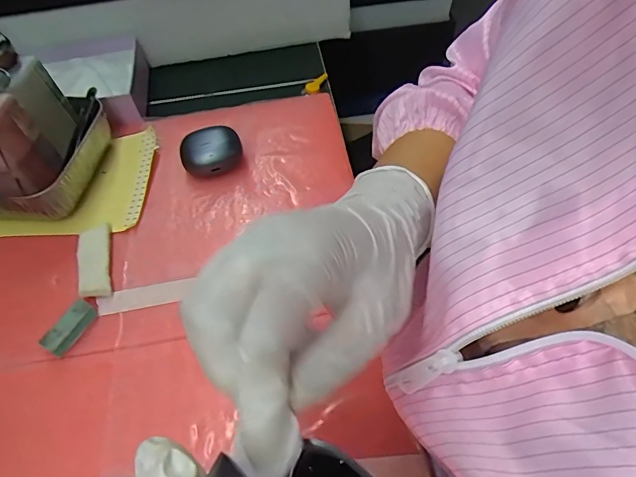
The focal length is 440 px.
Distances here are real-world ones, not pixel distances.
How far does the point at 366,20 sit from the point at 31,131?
1081mm

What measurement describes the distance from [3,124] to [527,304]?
37.5cm

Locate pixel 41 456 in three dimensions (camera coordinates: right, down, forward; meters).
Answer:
(-0.178, 0.140, 0.285)

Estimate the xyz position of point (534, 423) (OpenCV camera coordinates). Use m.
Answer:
(0.079, 0.068, 0.162)

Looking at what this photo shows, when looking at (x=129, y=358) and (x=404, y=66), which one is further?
(x=404, y=66)

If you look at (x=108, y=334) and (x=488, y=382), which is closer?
(x=488, y=382)

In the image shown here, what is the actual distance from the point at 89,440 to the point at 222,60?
445mm

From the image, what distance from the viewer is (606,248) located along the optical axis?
0.175 m

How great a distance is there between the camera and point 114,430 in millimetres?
293

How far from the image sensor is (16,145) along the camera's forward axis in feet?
1.131

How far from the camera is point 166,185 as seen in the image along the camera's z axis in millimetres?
417

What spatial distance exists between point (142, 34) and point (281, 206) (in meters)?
0.279

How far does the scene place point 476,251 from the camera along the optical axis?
193 mm

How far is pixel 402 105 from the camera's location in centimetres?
32.2

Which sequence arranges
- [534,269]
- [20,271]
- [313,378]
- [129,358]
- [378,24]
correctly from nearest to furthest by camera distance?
[313,378], [534,269], [129,358], [20,271], [378,24]

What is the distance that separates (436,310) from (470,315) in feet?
0.068

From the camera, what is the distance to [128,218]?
0.393 meters

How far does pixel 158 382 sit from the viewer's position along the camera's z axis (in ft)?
1.016

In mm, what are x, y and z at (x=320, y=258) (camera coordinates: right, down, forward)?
(1, 7, 161)

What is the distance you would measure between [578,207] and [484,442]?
0.337 feet

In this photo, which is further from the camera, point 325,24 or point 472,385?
point 325,24

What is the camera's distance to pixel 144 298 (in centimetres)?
34.7

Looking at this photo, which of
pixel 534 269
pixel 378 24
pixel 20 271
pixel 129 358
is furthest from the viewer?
pixel 378 24
